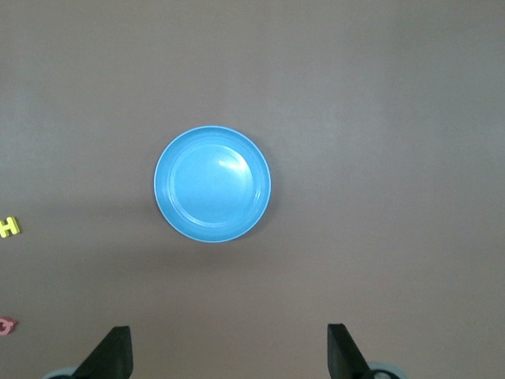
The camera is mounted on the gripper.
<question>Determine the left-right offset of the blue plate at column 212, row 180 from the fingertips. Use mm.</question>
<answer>Around 54 mm to the left.</answer>
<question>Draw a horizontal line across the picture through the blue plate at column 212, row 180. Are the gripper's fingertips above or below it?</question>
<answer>In the picture, the gripper's fingertips are below the blue plate at column 212, row 180.</answer>
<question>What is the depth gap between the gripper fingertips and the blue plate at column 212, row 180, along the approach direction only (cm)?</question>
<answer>43 cm along the approach axis.</answer>
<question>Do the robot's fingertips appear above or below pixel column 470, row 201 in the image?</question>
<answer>The robot's fingertips appear below pixel column 470, row 201 in the image.</answer>
